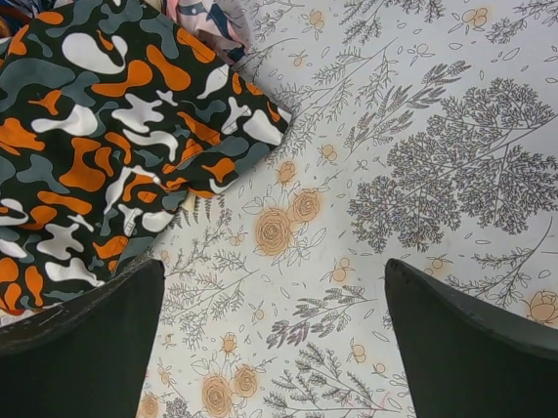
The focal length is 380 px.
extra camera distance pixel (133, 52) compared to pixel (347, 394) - 70mm.
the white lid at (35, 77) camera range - Can't see any white lid.
